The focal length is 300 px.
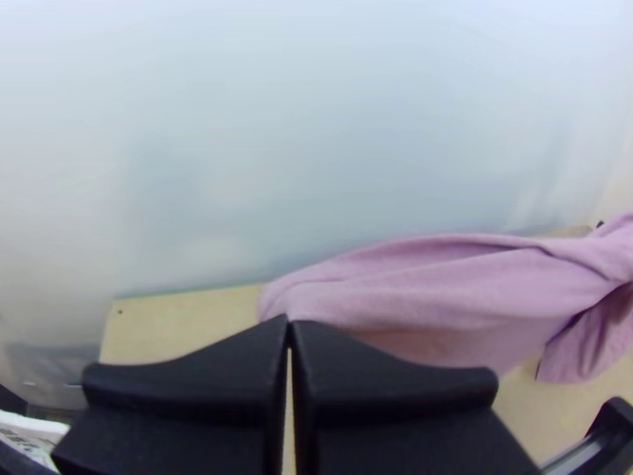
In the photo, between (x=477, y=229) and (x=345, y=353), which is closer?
(x=345, y=353)

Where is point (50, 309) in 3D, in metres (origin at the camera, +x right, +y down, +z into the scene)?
(-0.531, 0.144, 0.423)

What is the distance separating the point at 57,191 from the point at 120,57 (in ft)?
0.69

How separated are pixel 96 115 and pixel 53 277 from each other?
0.32 meters

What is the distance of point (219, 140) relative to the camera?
0.35 metres

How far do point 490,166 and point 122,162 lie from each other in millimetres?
599

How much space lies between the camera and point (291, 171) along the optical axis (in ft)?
1.32

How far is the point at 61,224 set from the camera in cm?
33.9

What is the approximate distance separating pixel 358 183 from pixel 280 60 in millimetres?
211

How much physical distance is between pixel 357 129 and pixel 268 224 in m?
0.19

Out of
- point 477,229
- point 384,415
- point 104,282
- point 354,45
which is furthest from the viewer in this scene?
point 477,229

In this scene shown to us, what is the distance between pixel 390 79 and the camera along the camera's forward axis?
350 mm

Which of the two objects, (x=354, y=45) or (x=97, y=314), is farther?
(x=97, y=314)

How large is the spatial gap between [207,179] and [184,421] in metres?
0.37

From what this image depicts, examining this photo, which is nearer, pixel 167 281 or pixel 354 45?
pixel 354 45

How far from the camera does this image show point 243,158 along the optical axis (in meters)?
0.37

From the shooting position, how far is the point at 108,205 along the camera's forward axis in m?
0.35

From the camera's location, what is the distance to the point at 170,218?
39.4cm

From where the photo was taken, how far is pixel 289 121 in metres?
0.36

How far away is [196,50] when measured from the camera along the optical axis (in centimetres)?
26.9

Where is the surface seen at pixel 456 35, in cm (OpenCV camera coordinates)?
(20.2, -27.9, 32.1)

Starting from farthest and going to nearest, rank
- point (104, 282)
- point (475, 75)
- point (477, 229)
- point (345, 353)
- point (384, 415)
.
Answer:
point (477, 229)
point (104, 282)
point (475, 75)
point (345, 353)
point (384, 415)

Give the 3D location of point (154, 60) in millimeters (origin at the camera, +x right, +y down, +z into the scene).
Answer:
(-174, -199, 259)
